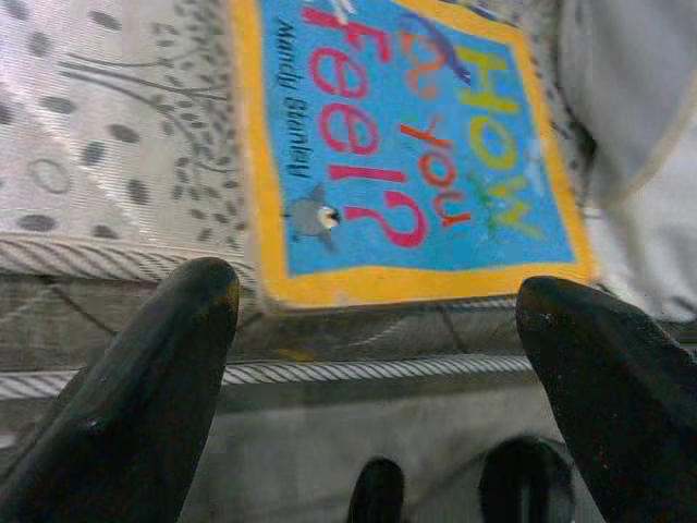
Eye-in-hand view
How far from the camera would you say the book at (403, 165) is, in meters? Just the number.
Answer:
0.184
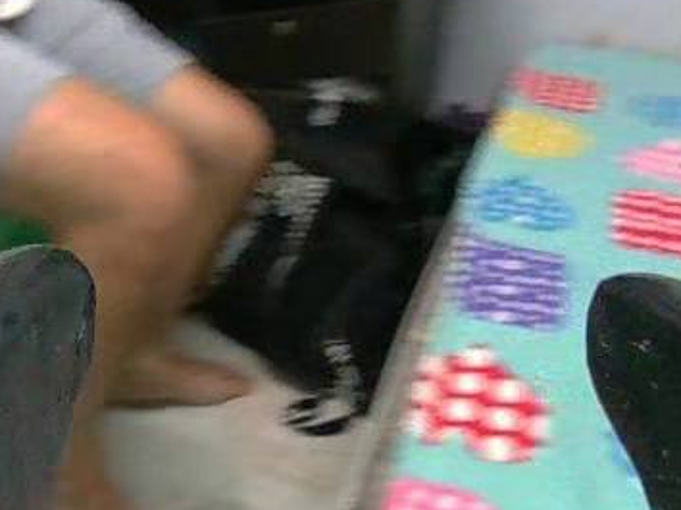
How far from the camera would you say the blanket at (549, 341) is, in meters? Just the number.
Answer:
0.709
